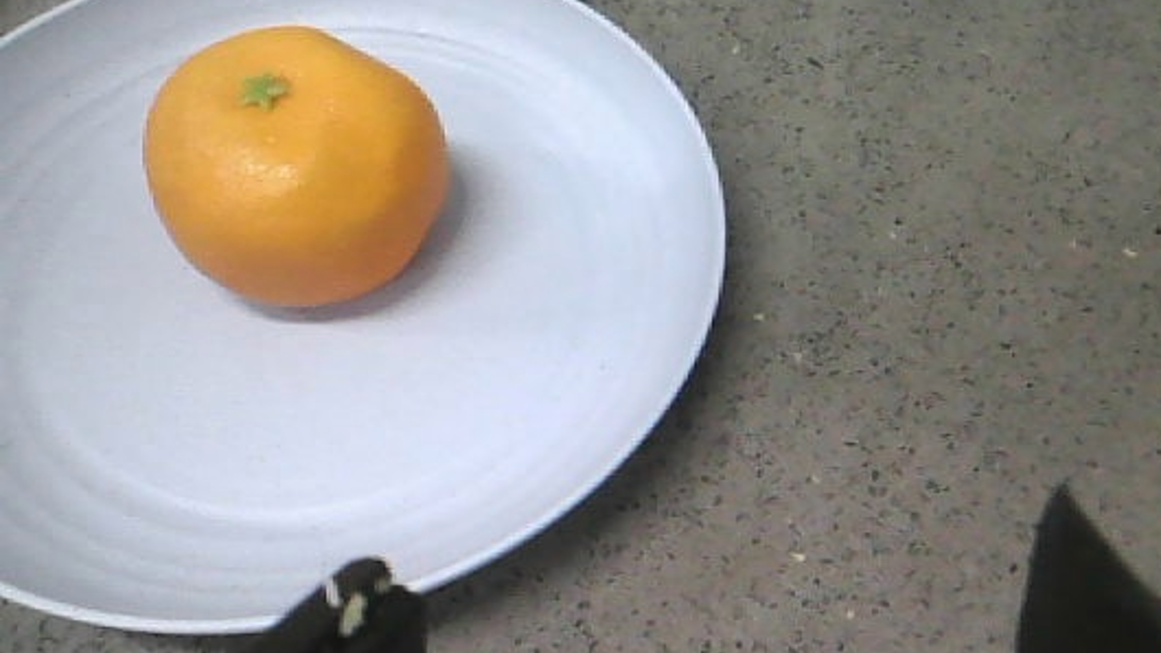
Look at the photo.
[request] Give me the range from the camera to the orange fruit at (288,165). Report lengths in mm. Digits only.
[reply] 261
